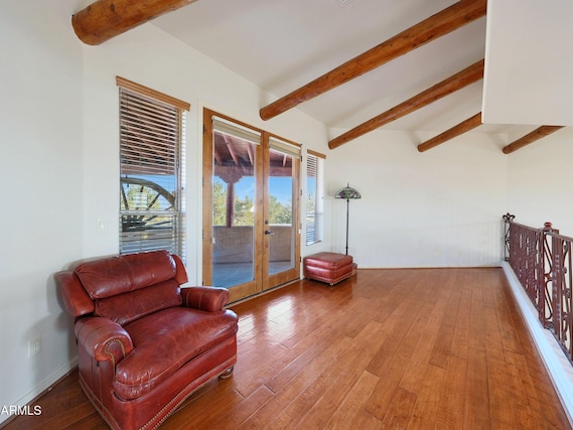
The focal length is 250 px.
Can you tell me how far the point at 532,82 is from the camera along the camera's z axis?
2424 millimetres

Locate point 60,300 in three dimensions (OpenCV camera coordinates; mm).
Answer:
(-1647, 625, 1861)

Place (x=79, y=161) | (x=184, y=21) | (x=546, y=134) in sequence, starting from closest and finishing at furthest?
(x=79, y=161), (x=184, y=21), (x=546, y=134)

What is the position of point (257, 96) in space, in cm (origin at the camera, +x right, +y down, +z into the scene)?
(-41, -167, 353)

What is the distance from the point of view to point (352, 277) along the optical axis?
4.70 m

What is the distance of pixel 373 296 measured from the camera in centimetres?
367

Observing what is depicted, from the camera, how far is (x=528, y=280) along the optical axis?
10.6 ft

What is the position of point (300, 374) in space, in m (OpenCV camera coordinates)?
(0.11, 1.22, 1.91)

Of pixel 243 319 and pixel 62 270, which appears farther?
pixel 243 319

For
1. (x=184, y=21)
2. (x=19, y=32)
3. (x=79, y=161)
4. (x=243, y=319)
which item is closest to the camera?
(x=19, y=32)

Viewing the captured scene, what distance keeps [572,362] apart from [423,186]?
13.8ft

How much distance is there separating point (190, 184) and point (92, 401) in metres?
1.90

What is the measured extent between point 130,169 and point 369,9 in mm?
2594

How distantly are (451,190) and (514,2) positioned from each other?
4.66 metres

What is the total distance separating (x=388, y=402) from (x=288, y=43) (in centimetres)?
331

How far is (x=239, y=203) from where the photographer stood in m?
3.37

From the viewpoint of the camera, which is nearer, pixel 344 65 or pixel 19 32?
pixel 19 32

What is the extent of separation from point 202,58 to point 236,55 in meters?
0.37

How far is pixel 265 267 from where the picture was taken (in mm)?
3775

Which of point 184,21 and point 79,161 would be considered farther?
point 184,21

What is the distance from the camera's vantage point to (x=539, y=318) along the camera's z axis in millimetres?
2481

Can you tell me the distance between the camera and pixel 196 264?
111 inches

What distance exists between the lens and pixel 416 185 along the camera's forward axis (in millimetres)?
5515
